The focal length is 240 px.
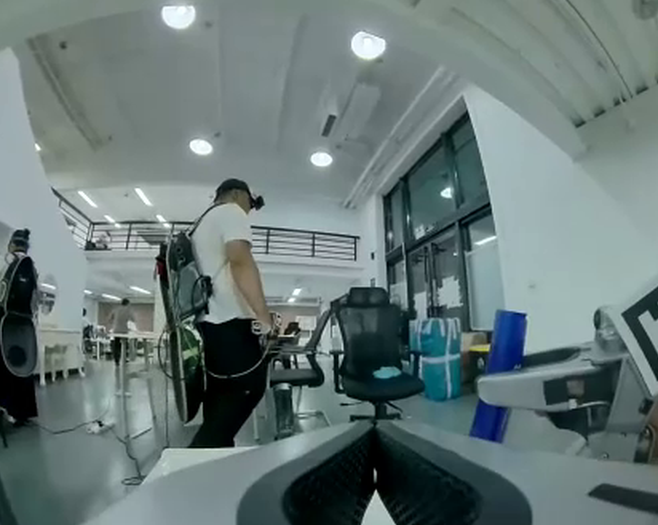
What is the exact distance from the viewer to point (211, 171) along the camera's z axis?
617.0 cm

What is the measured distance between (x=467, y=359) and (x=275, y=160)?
618.5cm

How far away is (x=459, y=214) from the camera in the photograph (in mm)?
3567

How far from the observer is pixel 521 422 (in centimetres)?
123.9

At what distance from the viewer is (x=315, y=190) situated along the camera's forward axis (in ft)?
23.185

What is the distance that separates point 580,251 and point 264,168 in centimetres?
666.4

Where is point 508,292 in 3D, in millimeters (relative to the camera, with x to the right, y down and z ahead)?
(2067, 292, 2310)

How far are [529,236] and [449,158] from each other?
8.097ft

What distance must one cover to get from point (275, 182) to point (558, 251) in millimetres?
6505

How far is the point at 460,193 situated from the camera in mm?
3733

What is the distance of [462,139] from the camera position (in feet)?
12.520

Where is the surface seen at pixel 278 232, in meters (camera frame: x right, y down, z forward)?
(-1.329, -0.811, 6.485)

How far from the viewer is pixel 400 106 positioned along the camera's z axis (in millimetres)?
4465

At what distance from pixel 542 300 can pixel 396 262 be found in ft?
11.922

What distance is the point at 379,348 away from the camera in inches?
65.91

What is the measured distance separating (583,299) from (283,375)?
8.997 ft

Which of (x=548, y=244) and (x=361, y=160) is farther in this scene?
(x=361, y=160)

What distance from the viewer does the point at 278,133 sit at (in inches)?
216.45

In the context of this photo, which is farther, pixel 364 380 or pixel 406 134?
pixel 406 134

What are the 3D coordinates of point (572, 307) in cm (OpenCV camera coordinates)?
(229.1, 33.4, 157.4)

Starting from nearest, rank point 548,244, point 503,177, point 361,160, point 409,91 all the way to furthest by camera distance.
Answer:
point 548,244
point 503,177
point 409,91
point 361,160

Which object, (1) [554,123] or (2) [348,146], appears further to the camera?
(2) [348,146]

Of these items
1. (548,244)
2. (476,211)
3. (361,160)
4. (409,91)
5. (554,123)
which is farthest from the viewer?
(361,160)
